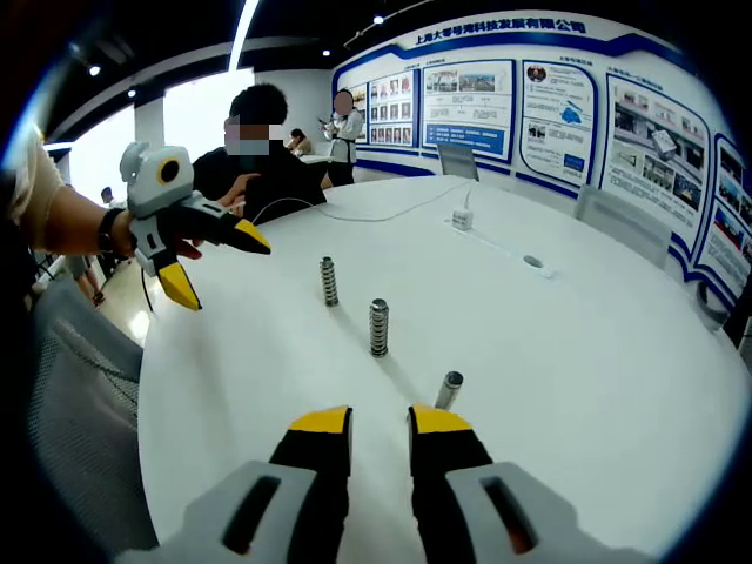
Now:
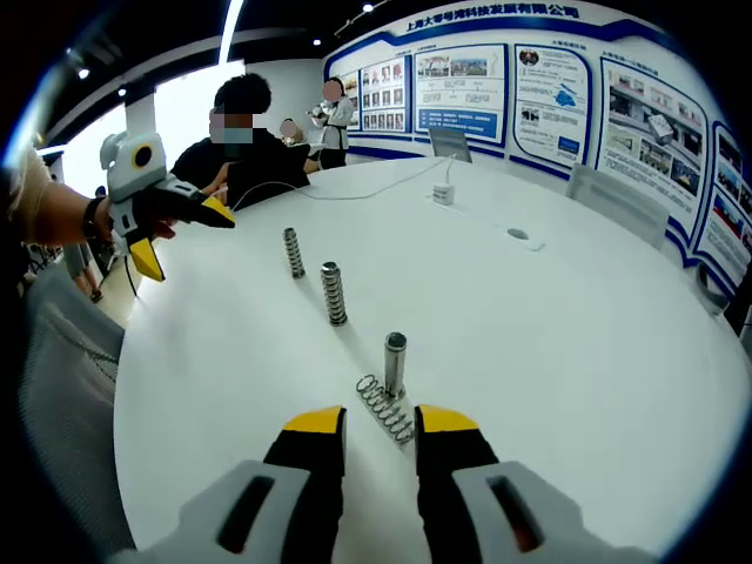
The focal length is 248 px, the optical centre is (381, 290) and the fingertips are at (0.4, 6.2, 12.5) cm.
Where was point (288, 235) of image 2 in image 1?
[325, 264]
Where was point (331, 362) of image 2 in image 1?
[372, 389]
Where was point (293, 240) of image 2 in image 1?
[330, 270]
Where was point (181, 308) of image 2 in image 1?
[205, 328]
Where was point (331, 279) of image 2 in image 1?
[379, 315]
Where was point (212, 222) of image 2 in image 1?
[244, 246]
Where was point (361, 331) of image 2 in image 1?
[402, 364]
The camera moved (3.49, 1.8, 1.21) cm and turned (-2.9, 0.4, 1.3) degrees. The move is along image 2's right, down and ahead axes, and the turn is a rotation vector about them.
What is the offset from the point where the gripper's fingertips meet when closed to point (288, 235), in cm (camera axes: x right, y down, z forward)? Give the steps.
In image 1: (325, 264)
Lens distortion: too large to triangulate
Estimated depth ≈ 23.8 cm
Right of the camera ≈ -9.6 cm
Down from the camera ≈ -5.7 cm
Offset = (right, down, depth) - fingertips = (-9.6, -5.7, 23.8) - (0.4, 6.2, 12.5) = (-10.0, -11.9, 11.3) cm
Between the fingers? no
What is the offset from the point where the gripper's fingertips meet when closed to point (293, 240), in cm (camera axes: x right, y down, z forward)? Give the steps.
In image 1: (330, 270)
Lens distortion: too large to triangulate
Estimated depth ≈ 24.2 cm
Right of the camera ≈ -9.1 cm
Down from the camera ≈ -5.2 cm
Offset = (right, down, depth) - fingertips = (-9.1, -5.2, 24.2) - (0.4, 6.2, 12.5) = (-9.5, -11.4, 11.7) cm
Between the fingers? no
